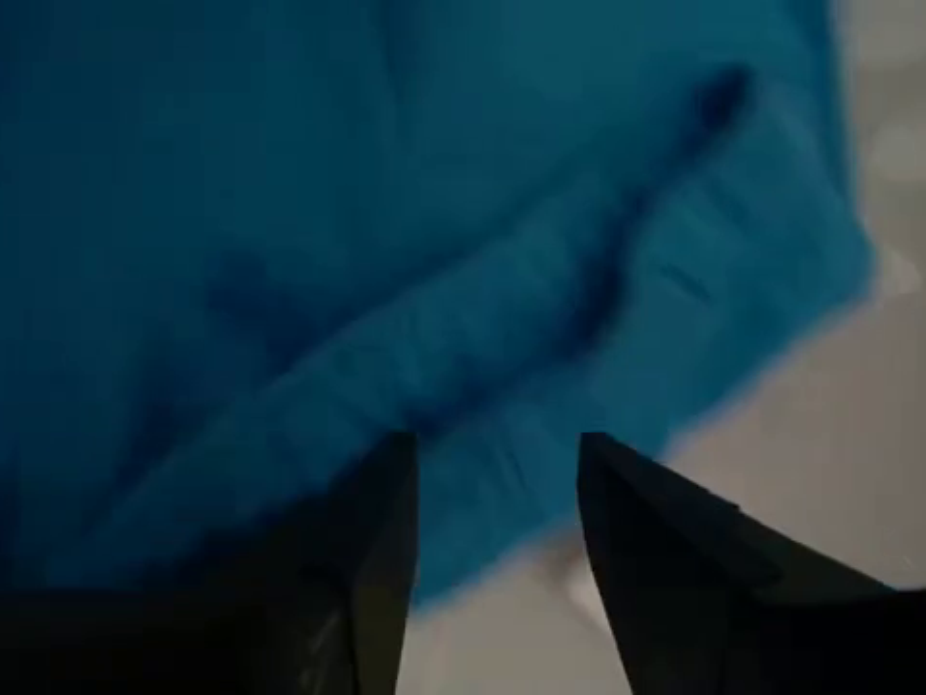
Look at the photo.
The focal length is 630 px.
Operator: Required end-effector translation to the blue cloth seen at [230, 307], in centimeters?
Robot: left: 5.9, then up: 1.8, then forward: 3.4
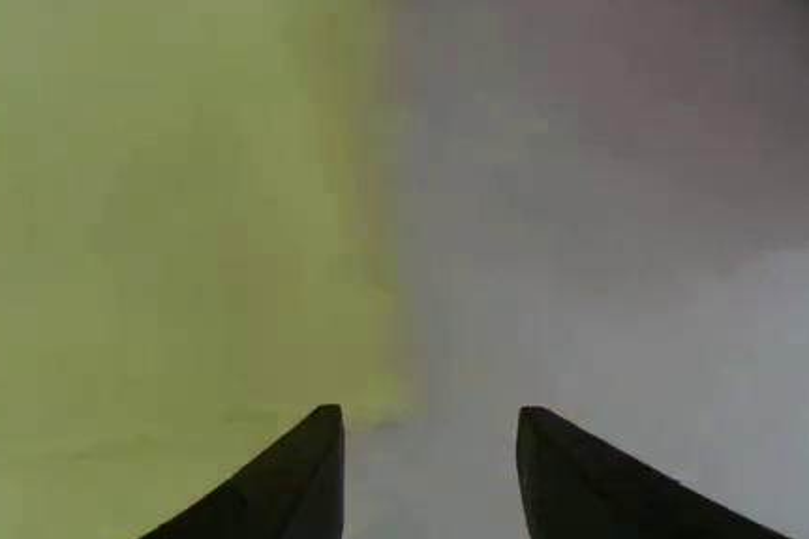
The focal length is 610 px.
Operator: Required end-effector translation to the yellow cloth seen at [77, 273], in centimeters?
Robot: left: 8.3, then up: 1.5, then forward: 4.9
